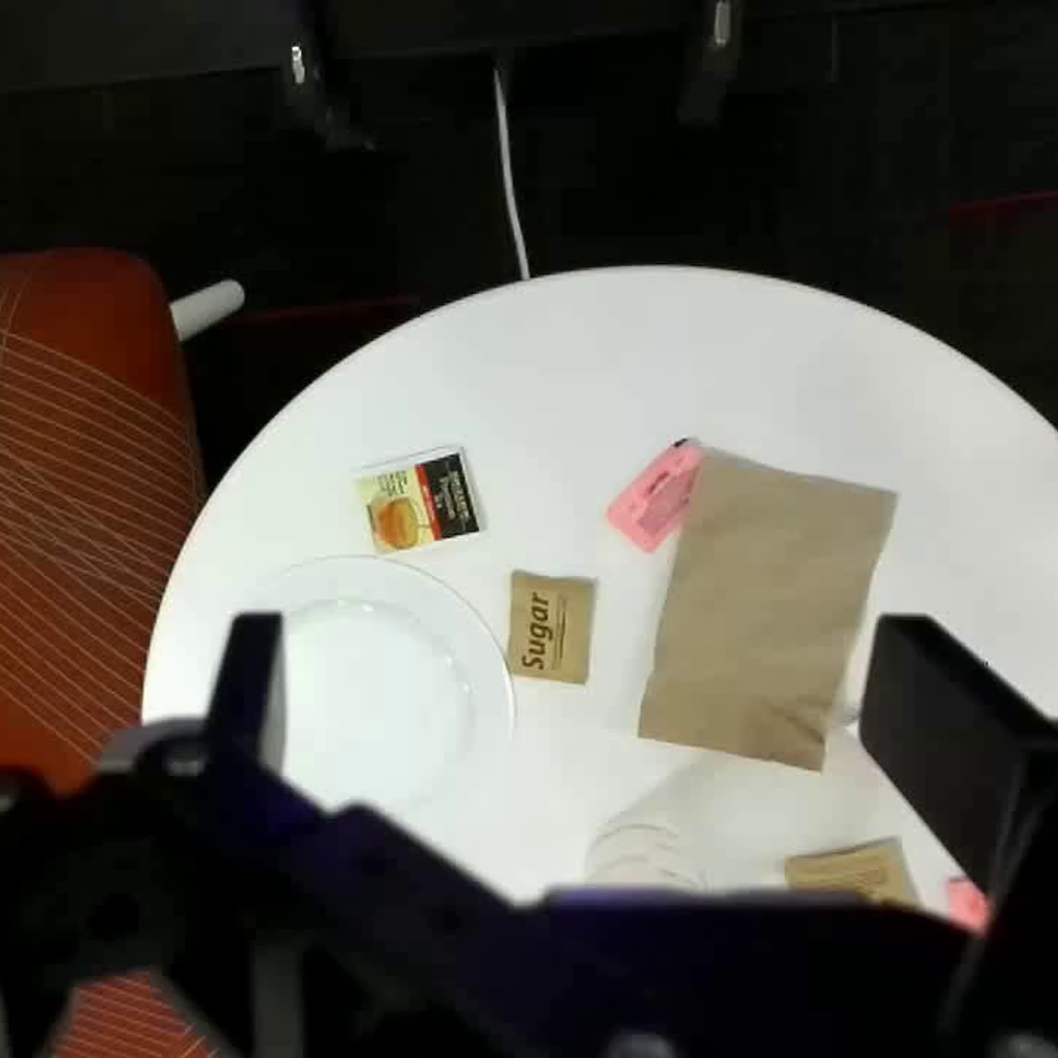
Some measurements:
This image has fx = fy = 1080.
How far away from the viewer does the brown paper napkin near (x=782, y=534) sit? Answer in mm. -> Approx. 603 mm
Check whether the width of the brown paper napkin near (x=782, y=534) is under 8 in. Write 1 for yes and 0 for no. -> 1
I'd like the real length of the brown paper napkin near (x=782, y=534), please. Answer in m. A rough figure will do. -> Approx. 0.16 m
